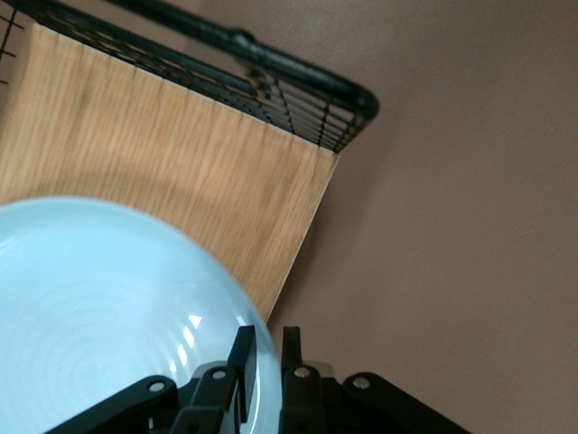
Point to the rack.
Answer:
[244, 89]

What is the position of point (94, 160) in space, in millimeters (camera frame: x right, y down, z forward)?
(-88, -26, 156)

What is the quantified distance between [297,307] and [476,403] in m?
0.193

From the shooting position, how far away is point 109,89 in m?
0.152

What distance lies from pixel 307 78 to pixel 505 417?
39.5 centimetres

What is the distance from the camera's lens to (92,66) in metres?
0.151

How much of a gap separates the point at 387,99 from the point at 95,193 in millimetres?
241

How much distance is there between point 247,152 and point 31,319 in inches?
5.11

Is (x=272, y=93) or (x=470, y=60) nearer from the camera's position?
(x=272, y=93)

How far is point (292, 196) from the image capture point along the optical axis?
0.503ft

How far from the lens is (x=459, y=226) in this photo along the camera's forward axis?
0.309m

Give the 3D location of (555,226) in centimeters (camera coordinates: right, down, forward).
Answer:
(23.3, 0.7, 30.4)

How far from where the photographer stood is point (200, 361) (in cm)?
16.0

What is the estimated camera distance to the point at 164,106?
0.151 m

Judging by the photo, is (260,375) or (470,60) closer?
(260,375)

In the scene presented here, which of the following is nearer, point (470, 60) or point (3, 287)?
point (3, 287)

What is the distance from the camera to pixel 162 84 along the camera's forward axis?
0.150m

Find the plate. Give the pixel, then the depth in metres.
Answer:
(91,298), 0.161 metres

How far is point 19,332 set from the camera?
6.47 inches
